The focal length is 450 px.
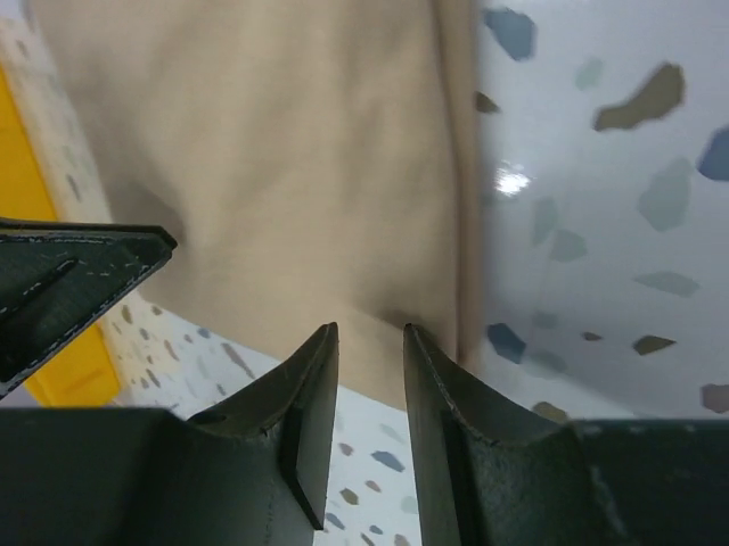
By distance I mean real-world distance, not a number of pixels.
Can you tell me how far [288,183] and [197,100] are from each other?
0.188ft

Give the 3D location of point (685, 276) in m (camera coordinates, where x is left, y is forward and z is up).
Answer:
(-0.076, 0.108, 0.001)

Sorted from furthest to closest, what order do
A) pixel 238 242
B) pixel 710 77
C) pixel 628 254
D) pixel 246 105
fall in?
pixel 238 242, pixel 246 105, pixel 628 254, pixel 710 77

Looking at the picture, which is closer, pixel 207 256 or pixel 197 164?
pixel 197 164

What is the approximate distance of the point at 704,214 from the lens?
101 millimetres

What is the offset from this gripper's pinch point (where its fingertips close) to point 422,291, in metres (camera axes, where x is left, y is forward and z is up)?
(-0.018, 0.000, 0.014)

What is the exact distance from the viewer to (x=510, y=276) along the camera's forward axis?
0.453 ft

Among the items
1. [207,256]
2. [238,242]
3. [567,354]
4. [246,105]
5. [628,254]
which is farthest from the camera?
[207,256]

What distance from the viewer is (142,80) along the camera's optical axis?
0.658 feet

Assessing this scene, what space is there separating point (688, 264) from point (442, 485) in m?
0.085

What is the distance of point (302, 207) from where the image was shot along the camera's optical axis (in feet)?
0.554

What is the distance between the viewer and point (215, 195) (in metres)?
0.203

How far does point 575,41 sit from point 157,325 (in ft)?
1.088

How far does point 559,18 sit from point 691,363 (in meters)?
0.093

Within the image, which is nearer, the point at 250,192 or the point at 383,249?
the point at 383,249

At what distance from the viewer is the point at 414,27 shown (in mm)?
116

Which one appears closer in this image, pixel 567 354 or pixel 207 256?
pixel 567 354

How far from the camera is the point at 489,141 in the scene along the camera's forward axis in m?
0.124

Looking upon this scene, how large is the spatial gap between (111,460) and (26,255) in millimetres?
188

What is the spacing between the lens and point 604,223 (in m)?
0.115

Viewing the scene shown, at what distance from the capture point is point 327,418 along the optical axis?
0.113 m

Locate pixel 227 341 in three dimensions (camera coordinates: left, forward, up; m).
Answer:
(0.091, 0.278, -0.038)

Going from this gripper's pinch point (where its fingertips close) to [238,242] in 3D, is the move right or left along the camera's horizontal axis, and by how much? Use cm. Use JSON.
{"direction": "left", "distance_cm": 6.1}

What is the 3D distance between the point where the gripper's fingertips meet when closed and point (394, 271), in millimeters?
23

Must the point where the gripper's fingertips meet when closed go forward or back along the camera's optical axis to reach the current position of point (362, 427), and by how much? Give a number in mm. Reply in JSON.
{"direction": "forward", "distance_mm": 76}

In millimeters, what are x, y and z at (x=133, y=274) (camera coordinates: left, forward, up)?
(103, 191, 2)

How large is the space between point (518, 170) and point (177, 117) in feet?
0.503
